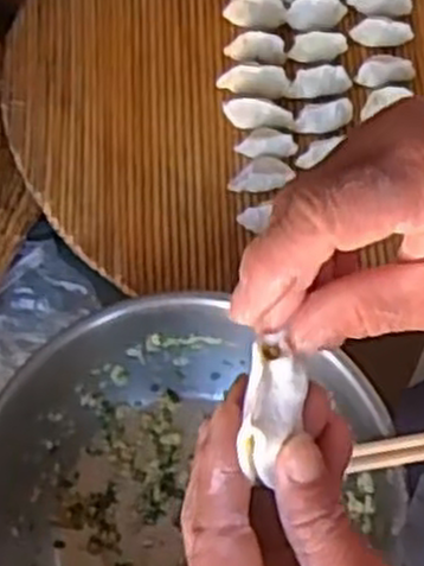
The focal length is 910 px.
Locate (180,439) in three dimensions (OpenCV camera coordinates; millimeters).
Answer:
(-23, 115, 681)

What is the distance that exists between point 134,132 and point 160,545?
1.030 feet

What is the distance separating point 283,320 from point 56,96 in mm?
484

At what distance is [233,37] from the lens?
30.26 inches

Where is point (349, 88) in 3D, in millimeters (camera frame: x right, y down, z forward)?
(113, -160, 742)

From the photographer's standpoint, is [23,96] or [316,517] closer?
[316,517]

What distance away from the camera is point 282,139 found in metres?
0.708

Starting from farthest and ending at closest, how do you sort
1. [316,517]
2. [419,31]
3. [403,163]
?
[419,31], [316,517], [403,163]

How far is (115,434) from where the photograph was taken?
26.83 inches

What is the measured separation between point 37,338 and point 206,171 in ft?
0.603

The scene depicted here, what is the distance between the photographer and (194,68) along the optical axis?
75.0cm

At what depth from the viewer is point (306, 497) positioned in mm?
295

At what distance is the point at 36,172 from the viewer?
700 millimetres

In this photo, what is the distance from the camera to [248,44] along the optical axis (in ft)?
2.413

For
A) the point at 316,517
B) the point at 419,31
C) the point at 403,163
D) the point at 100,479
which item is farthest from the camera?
the point at 419,31

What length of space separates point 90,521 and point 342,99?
37.7 centimetres

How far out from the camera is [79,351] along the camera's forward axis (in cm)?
62.2

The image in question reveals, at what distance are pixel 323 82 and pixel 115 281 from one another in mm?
236

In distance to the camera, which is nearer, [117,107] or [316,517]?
[316,517]

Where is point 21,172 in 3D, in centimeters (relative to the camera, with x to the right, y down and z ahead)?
(-14.6, -8.5, 70.1)

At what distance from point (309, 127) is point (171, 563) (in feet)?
1.133

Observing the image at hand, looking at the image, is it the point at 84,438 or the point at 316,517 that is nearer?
the point at 316,517

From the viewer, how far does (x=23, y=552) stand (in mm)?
625
